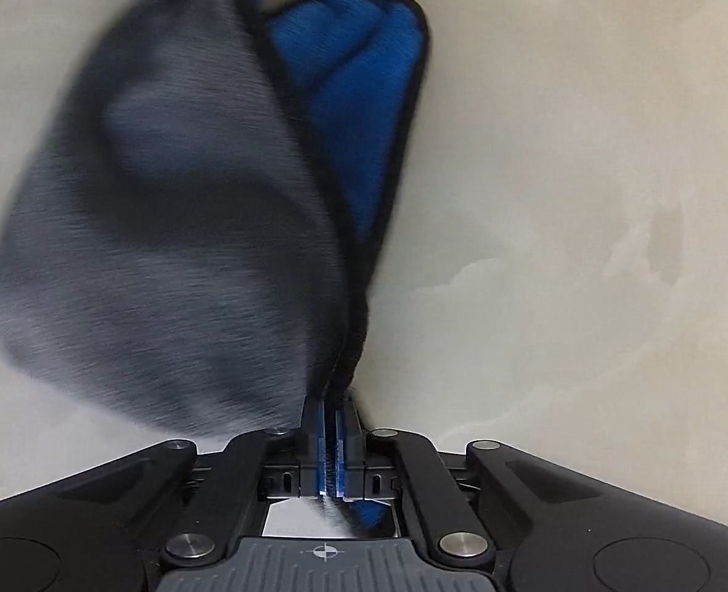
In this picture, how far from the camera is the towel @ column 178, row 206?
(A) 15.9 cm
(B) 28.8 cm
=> (A)
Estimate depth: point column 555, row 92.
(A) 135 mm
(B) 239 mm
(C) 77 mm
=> (B)
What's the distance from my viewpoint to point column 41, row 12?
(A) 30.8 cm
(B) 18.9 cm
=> (B)
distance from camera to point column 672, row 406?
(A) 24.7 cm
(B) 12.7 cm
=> (A)
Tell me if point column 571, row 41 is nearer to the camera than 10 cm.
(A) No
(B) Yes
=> (A)
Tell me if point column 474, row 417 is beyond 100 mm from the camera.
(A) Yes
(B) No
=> (A)
